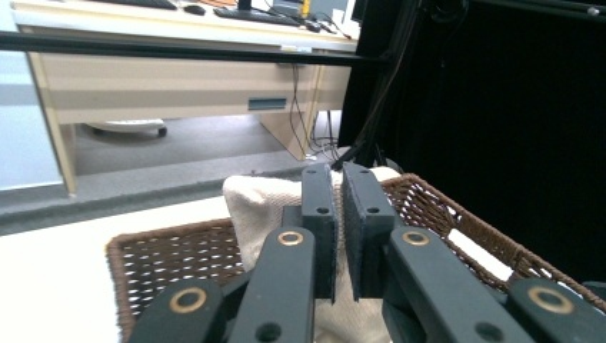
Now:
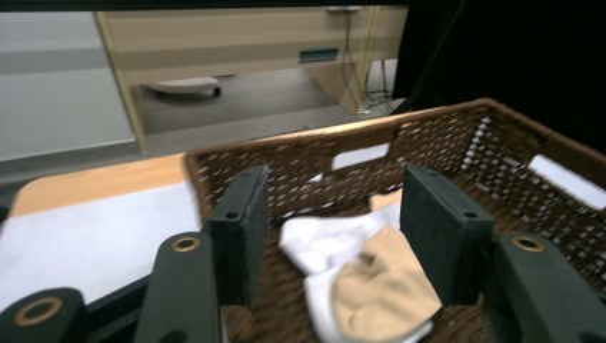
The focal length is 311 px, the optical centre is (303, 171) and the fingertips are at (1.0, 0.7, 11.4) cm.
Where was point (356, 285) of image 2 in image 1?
out of view
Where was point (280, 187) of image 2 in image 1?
[214, 266]
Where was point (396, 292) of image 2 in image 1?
out of view
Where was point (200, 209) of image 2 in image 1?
[120, 311]
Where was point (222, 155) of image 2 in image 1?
[149, 240]
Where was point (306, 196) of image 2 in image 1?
[241, 271]
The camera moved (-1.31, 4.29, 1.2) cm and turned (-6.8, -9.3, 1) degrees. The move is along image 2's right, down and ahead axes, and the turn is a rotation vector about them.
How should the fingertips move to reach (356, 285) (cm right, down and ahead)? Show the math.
Match in image 1: out of view, so can't triangulate
Estimated depth ~ 26.8 cm
Right of the camera = (x - centre x) * depth / focal length = (356 - 303) * 26.8 / 311 = 4.6 cm
Down from the camera = (y - centre y) * depth / focal length = (285 - 171) * 26.8 / 311 = 9.8 cm
Offset = (right, down, depth) - fingertips = (4.6, 9.8, 26.8) - (1.0, 0.7, 11.4) = (3.6, 9.1, 15.4) cm
Between the fingers? no
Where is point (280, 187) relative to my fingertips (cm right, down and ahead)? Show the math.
Match in image 1: (214, 266)
Lens distortion: small
With the camera's turn undone = (214, 266) rotated by (6.8, 9.3, -1) degrees = (270, 226)
Parallax in y = 226 - 187 = 39 px
Pixels from centre = 226 - 171 = 55 px
Depth = (focal length * move down - pixels from centre * move ahead) / parallax = (311 * 4.29 - 55 * 1.2) / 39 = (1334.19 - 66) / 39 = 1268.19 / 39 = 32.5 cm
Right of the camera = (x - centre x) * depth / focal length = (280 - 303) * 32.5 / 311 = -2.4 cm
Down from the camera = (y - centre y) * depth / focal length = (187 - 171) * 32.5 / 311 = 1.7 cm
Offset = (right, down, depth) - fingertips = (-2.4, 1.7, 32.5) - (1.0, 0.7, 11.4) = (-3.4, 1.0, 21.1) cm
Between the fingers? no
